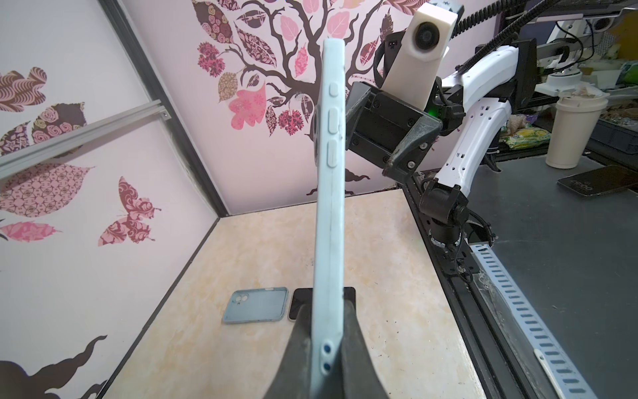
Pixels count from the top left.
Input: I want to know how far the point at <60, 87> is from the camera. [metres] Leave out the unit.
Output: 0.504
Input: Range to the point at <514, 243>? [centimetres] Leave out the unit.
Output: 50.4
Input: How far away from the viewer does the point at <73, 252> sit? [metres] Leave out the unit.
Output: 0.490
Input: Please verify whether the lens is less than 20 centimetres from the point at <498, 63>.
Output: No
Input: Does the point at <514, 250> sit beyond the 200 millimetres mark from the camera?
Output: Yes
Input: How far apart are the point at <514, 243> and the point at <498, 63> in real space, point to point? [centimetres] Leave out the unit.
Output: 36.2
